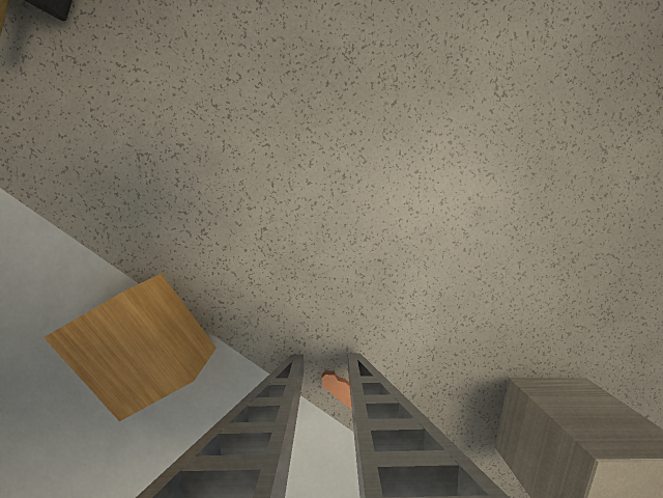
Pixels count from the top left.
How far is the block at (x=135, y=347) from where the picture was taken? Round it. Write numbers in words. eight centimetres
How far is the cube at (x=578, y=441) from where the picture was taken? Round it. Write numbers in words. eight centimetres
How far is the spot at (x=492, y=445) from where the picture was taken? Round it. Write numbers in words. twelve centimetres
